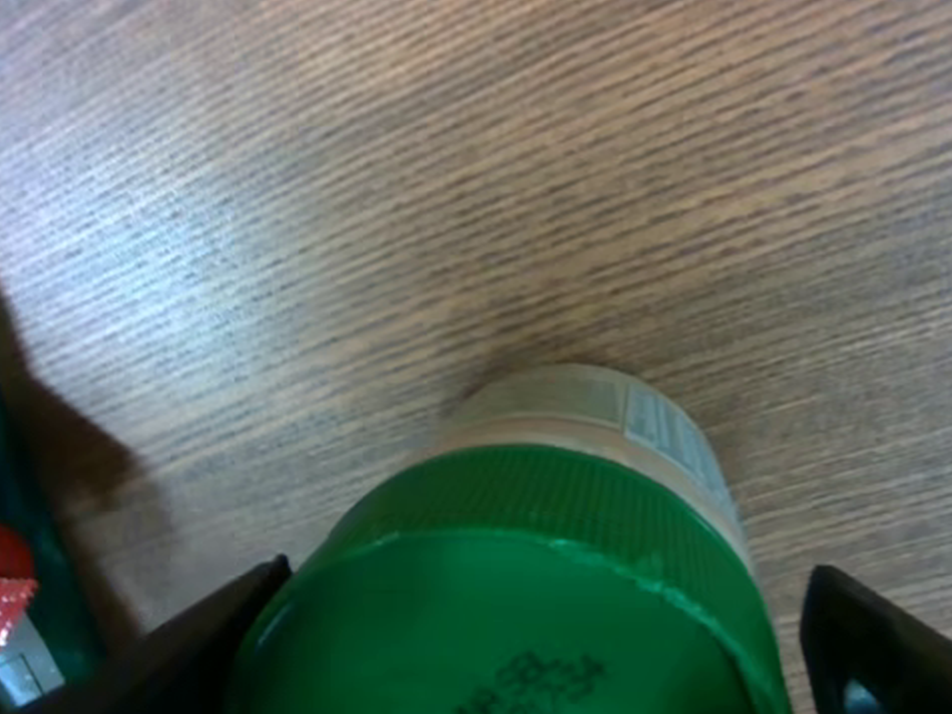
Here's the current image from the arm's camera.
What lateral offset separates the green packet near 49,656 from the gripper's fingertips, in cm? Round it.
13 cm left
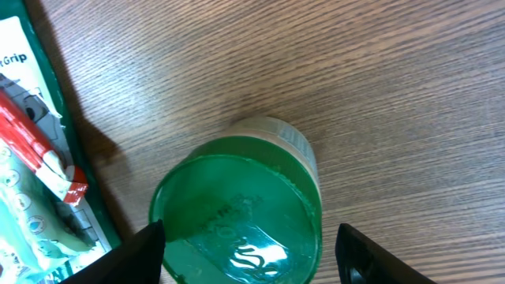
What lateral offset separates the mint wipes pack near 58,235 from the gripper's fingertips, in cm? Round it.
14 cm left
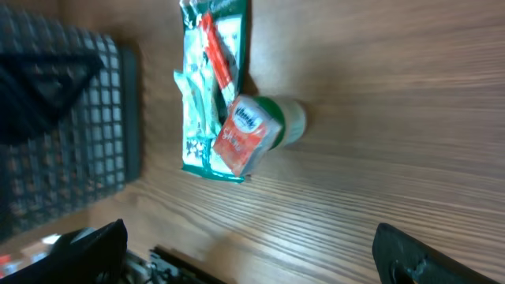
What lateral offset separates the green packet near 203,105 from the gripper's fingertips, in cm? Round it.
7 cm left
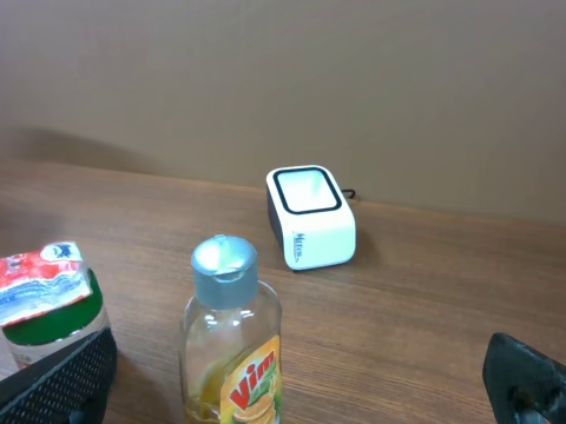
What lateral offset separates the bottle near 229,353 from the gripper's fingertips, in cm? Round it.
4 cm left
